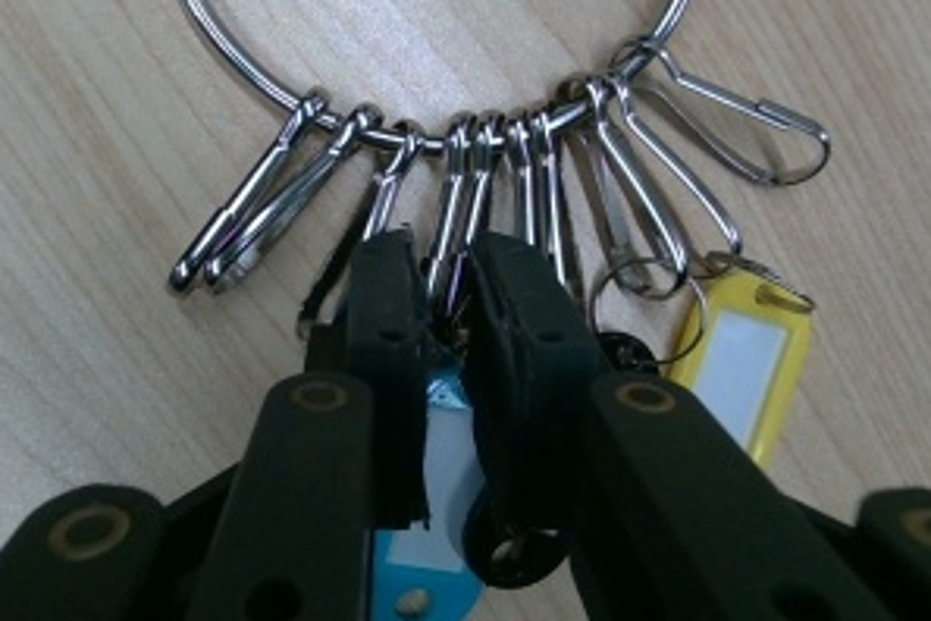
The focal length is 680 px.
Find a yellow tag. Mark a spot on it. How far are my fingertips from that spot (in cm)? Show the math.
Where the fingertips would meet: at (434, 296), depth ≈ 11.2 cm
Yellow tag: at (741, 371), depth ≈ 11.7 cm
Forward = object depth − fingertip depth = 11.7 − 11.2 = 0.5 cm
Right of the fingertips ≈ 5.3 cm
Down from the fingertips ≈ 1.3 cm
Total distance = √(forward² + right² + down²) = √(0.5² + 5.3² + 1.3²) = 5.5 cm
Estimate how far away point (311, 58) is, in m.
0.110
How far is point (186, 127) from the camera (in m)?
0.109
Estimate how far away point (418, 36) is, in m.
0.111
